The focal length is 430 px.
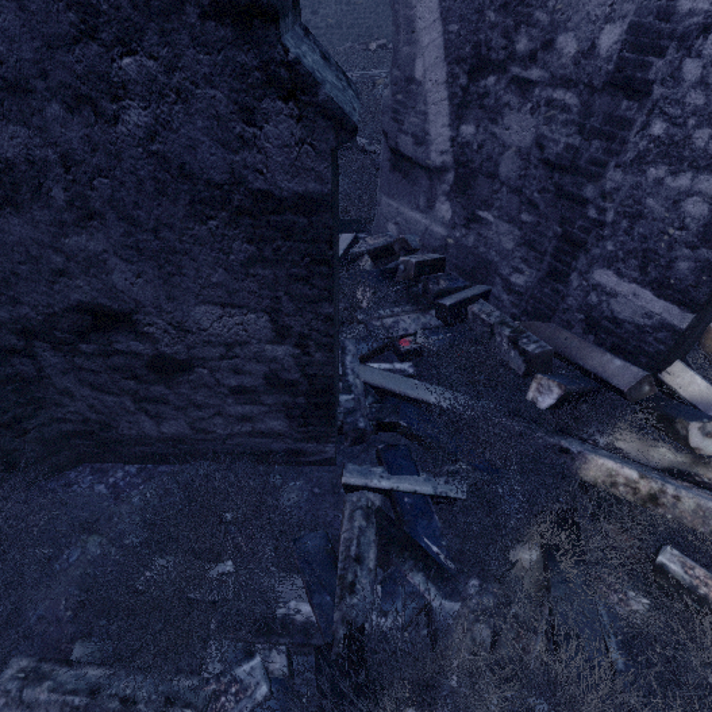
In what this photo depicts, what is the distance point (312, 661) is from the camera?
2.10 m

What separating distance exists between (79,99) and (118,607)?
2.27 metres

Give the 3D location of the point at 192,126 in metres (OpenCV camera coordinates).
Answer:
(-0.58, -0.81, 1.58)

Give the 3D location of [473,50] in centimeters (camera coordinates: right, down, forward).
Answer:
(91, -234, 344)

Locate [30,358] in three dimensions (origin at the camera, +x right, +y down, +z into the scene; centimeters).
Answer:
(-172, 2, 229)

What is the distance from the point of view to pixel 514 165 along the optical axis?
3561mm

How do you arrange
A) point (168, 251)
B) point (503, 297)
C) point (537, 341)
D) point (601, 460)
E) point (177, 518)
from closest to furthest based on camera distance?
point (168, 251), point (177, 518), point (601, 460), point (537, 341), point (503, 297)

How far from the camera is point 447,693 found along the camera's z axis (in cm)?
189

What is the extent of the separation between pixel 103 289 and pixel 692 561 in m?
3.28

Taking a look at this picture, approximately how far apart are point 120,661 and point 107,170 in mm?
2118

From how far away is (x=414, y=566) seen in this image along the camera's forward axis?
2352mm

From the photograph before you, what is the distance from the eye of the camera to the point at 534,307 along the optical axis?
12.5ft

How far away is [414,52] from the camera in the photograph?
12.7 feet

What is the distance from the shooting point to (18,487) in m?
2.63

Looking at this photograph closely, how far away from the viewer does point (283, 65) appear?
1.49 metres

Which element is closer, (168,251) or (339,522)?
(168,251)

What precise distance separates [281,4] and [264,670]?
2.65 metres

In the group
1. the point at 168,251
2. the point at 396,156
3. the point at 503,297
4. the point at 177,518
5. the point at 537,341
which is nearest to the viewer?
the point at 168,251

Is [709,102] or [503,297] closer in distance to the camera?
[709,102]

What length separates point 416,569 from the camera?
234 centimetres

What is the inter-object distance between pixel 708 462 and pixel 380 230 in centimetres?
376

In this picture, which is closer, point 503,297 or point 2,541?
point 2,541

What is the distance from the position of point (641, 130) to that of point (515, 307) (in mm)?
1583
